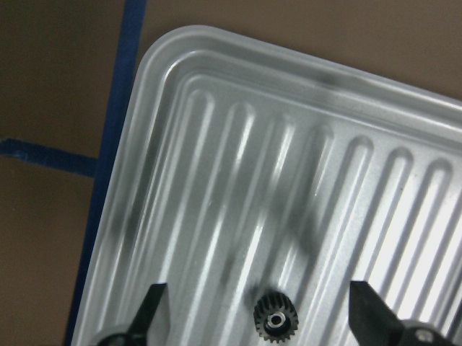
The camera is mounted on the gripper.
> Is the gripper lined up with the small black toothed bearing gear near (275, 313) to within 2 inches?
yes
